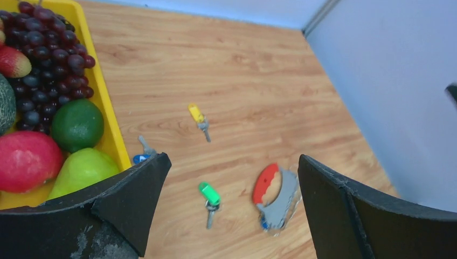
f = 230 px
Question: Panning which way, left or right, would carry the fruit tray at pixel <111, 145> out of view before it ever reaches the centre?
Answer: right

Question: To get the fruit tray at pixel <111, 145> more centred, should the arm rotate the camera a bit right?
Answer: no

